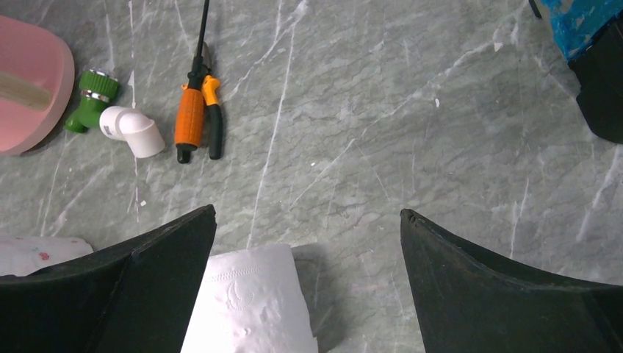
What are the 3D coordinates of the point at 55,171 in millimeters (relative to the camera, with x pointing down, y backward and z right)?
(-4, -406, -337)

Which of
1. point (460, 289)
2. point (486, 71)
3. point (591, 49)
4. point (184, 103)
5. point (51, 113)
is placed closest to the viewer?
point (460, 289)

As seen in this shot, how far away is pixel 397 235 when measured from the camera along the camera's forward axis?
280 millimetres

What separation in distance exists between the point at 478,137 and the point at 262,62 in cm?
23.6

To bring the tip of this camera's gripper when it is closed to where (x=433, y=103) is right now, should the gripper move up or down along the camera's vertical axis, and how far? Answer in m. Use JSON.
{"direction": "up", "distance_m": 0.085}

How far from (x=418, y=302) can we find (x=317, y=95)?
0.247 meters

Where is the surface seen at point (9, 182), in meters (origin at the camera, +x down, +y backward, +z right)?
(0.009, -0.424, -0.413)

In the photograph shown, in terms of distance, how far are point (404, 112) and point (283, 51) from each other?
0.495ft

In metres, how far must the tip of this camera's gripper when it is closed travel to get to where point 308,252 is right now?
0.158

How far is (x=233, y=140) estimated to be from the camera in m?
0.345

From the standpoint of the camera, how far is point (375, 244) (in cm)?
28.3

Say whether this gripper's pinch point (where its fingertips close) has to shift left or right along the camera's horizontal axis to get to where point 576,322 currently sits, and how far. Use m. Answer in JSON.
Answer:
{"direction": "right", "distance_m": 0.046}

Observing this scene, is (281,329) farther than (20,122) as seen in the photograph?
No

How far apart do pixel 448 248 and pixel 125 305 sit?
9.1 centimetres

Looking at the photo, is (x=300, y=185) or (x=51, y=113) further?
(x=51, y=113)

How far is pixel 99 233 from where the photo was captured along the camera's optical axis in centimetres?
36.7

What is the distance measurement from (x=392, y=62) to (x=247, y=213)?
0.209 m

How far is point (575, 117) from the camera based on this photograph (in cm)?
26.1

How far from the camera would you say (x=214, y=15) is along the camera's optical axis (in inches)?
15.27

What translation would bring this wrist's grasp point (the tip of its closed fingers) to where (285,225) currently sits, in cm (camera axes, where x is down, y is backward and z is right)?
(3.0, -16.0, -2.5)

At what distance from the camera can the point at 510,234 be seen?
0.257m

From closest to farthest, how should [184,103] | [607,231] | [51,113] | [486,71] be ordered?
[607,231] < [486,71] < [184,103] < [51,113]

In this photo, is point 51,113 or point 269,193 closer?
point 269,193

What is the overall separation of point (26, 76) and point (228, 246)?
1.107ft

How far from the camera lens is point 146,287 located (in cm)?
9.1

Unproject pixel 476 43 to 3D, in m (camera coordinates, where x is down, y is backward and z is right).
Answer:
(-0.123, -0.296, 0.149)

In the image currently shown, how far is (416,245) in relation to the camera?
122mm
